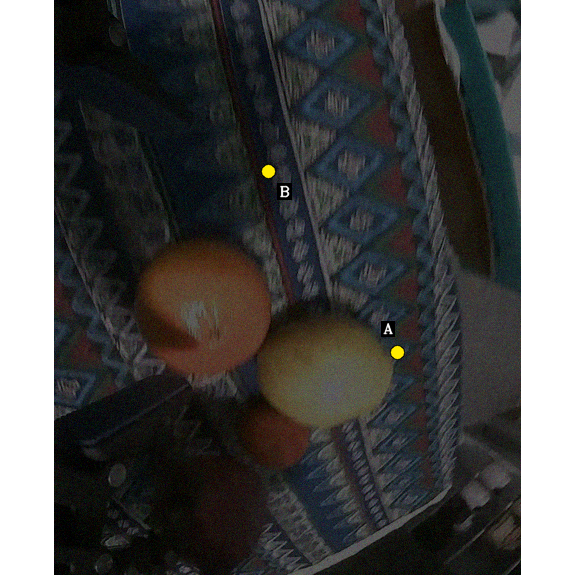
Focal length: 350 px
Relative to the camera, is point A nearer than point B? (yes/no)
no
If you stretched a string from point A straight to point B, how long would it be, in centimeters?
roughly 16 cm
